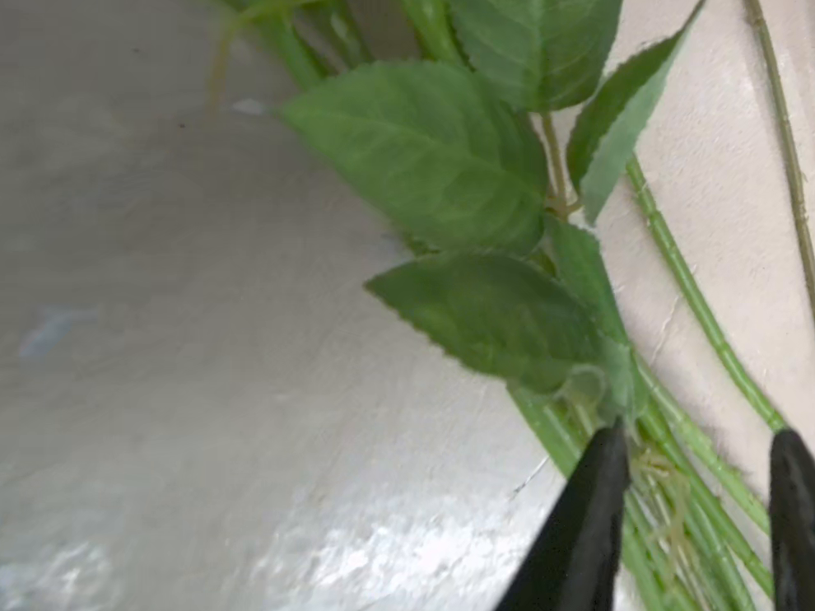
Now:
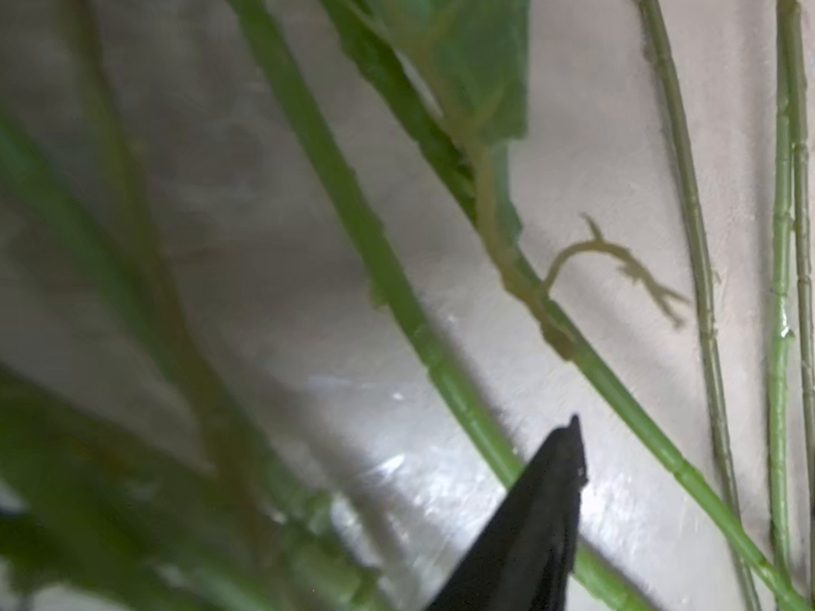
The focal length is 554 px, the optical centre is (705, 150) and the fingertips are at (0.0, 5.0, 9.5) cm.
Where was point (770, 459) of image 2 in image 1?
out of view
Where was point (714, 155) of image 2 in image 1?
[798, 87]
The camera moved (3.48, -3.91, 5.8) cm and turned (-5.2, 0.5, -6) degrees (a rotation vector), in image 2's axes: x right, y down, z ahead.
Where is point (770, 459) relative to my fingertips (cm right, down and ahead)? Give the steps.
Same point in image 1: out of view, so can't triangulate
Depth ~ 17.1 cm
Right of the camera ~ 2.1 cm
Down from the camera ~ 8.9 cm
Offset = (right, down, depth) - fingertips = (2.1, 8.9, 17.1) - (0.0, 5.0, 9.5) = (2.1, 3.9, 7.6) cm
If I closed now, would that point be between the fingertips? no
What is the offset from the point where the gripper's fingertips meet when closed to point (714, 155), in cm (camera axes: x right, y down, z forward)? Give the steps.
Same point in image 1: (798, 87)
Lens distortion: small
With the camera's turn undone = (798, 87) rotated by (5.2, -0.5, 6) degrees = (803, 46)
Shift in y = 46 - 155 = -109 px
Pixels from centre = 46 - 150 = -104 px
Depth = (focal length * move down - pixels from centre * move ahead) / shift = (554 * (-3.91) - (-104) * 5.8) / (-109) = (-2166.14 - (-603.2)) / (-109) = -1562.94 / (-109) = 14.3 cm
Right of the camera = (x - centre x) * depth / focal length = (714 - 705) * 14.3 / 554 = 0.2 cm
Down from the camera = (y - centre y) * depth / focal length = (155 - 150) * 14.3 / 554 = 0.1 cm
Offset = (right, down, depth) - fingertips = (0.2, 0.1, 14.3) - (0.0, 5.0, 9.5) = (0.2, -4.9, 4.8) cm
If I closed now, would that point be between the fingertips? no
